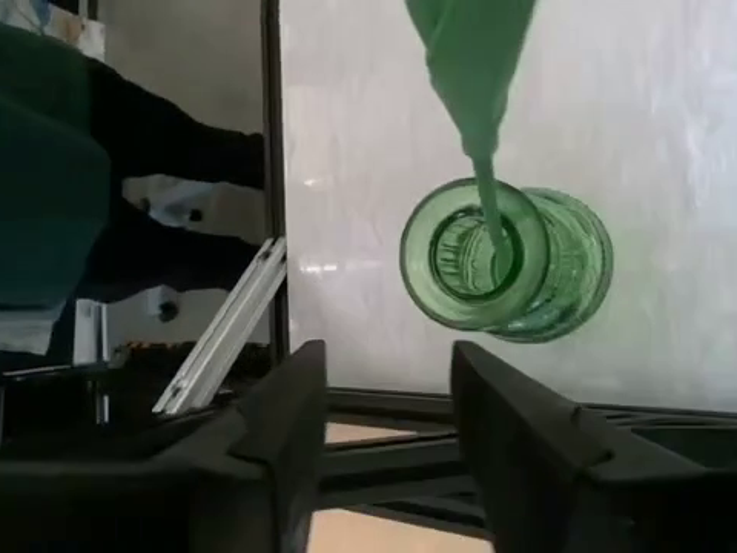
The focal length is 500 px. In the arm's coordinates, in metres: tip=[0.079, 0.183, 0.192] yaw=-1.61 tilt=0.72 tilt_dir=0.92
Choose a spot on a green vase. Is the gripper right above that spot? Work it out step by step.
Green vase: pixel (522, 291)
Where the gripper would land: (569, 325)
Offset right in the picture: about 0.008 m (measured parallel to the ground, though from here the point appears left of the landing spot)
Offset up in the picture: about 0.016 m
Picture right, in the arm's axes = (cos(yaw), sin(yaw)) = (cos(-1.61), sin(-1.61)) = (-0.039, -0.999)
Picture up, in the arm's axes = (-sin(yaw), cos(yaw)) = (0.999, -0.039)
Move = offset right * picture right + offset up * picture up = 0.008 * (-0.039, -0.999) + 0.016 * (0.999, -0.039) = (0.016, -0.009) m
Target = tip + move = (0.079, 0.183) + (0.016, -0.009) = (0.095, 0.174) m
Distance to move = sqrt(0.016^2 + (-0.009)^2) = 0.018 m
Lined up (within 0.02 m)? 0.018 < 0.02, so yes
